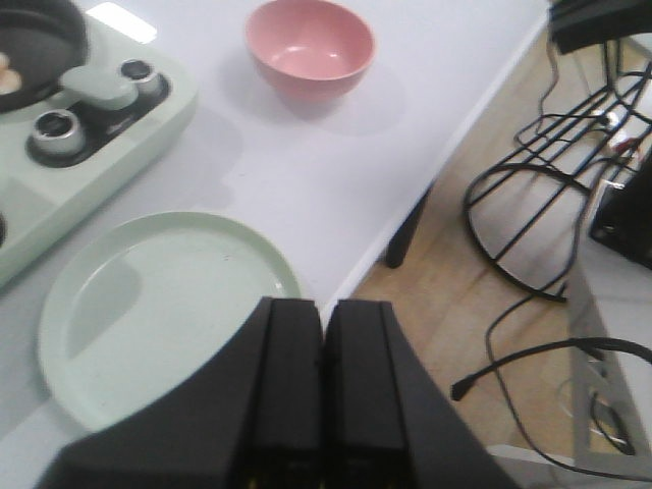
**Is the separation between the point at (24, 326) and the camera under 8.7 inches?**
No

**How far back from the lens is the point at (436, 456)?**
2.6 inches

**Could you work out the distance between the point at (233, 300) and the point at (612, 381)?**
14.1 inches

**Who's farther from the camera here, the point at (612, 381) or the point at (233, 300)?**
The point at (612, 381)

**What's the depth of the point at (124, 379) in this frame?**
13.7 inches

